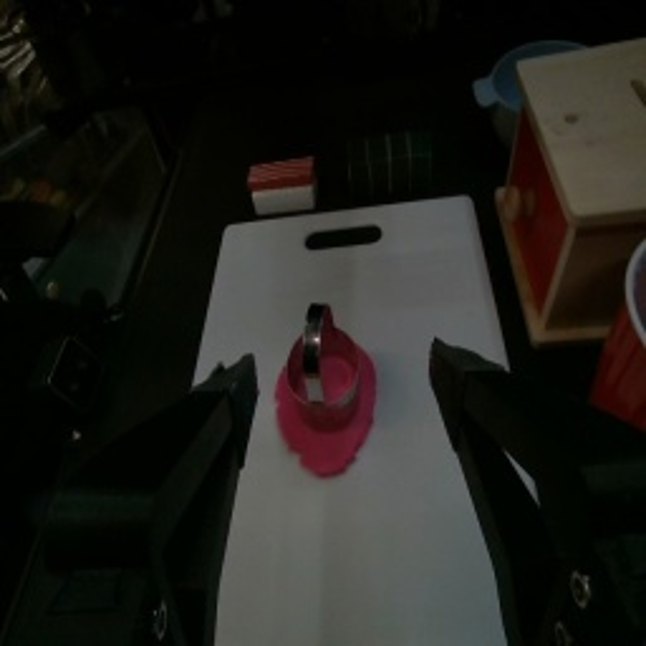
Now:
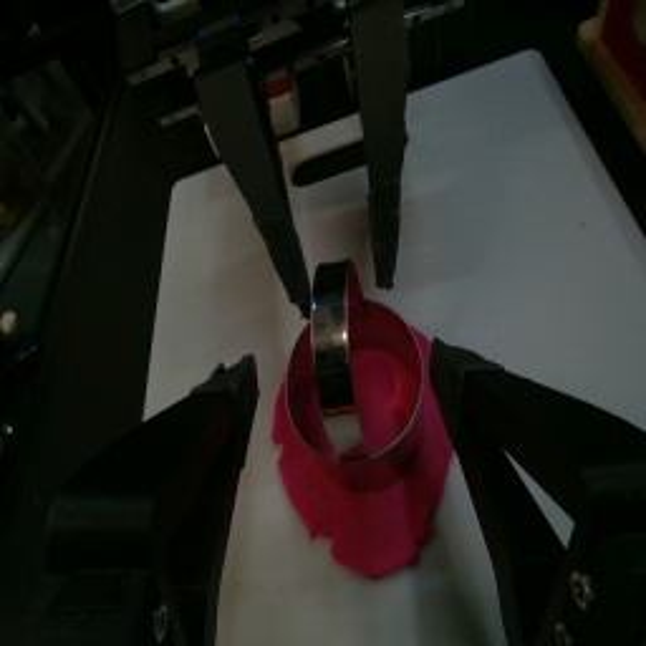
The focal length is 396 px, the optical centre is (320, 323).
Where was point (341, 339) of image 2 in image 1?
[317, 342]
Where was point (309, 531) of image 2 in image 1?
[288, 448]
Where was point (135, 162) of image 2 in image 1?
[198, 202]
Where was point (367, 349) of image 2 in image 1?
[335, 357]
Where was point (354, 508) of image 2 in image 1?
[315, 439]
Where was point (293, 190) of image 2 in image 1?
[306, 250]
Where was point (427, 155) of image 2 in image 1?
[392, 249]
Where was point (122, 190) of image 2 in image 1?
[188, 220]
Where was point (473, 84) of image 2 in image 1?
[428, 209]
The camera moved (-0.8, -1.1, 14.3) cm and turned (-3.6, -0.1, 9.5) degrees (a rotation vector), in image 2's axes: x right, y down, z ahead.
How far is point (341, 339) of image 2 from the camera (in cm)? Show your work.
Match in image 1: (317, 342)
Lens distortion: small
With the camera's turn undone = (317, 342) rotated by (3.6, 0.1, -9.5) degrees = (319, 317)
Shift in x = 319 - 341 = -22 px
Pixels from centre = 319 - 320 = -1 px
Depth = (focal length * move right - pixels from centre * move ahead) / shift = (396 * (-0.8) - (-1) * 14.3) / (-22) = (-316.8 - (-14.3)) / (-22) = -302.5 / (-22) = 13.8 cm
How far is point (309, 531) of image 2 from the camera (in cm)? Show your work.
Match in image 1: (288, 448)
Lens distortion: small, but non-square pixels can throw off triangulation
Estimated depth: about 17.2 cm
